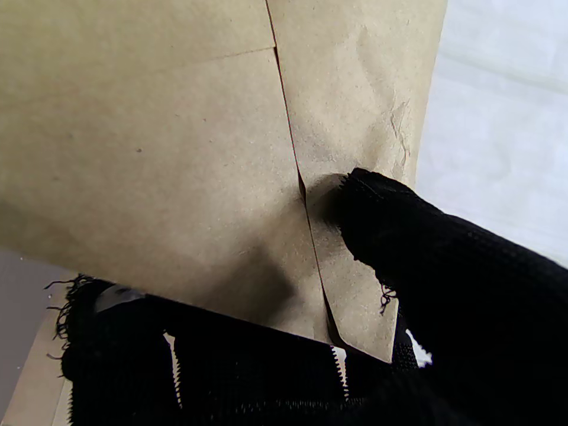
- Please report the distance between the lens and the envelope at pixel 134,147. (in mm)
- about 73 millimeters
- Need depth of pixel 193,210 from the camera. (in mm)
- about 82 millimeters
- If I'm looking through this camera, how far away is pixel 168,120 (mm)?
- about 76 millimeters
